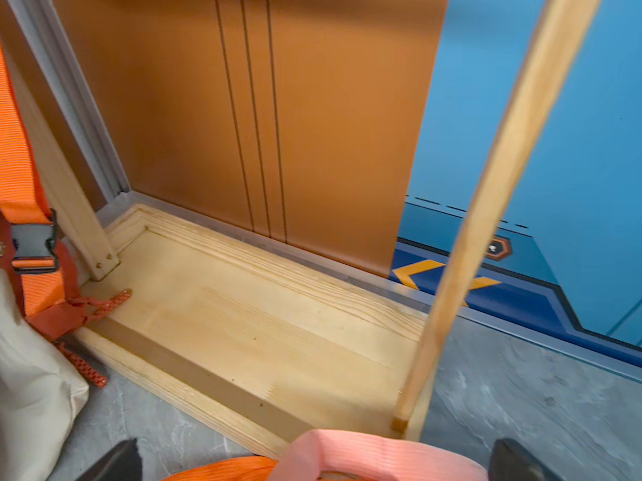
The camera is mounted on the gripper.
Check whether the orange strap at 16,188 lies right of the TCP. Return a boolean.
False
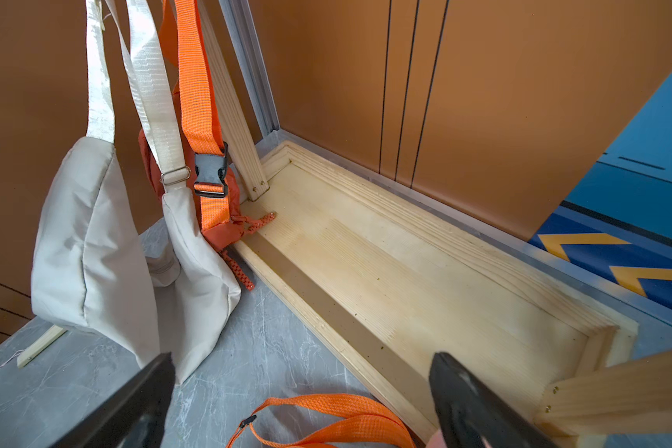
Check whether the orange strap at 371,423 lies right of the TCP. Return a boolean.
True
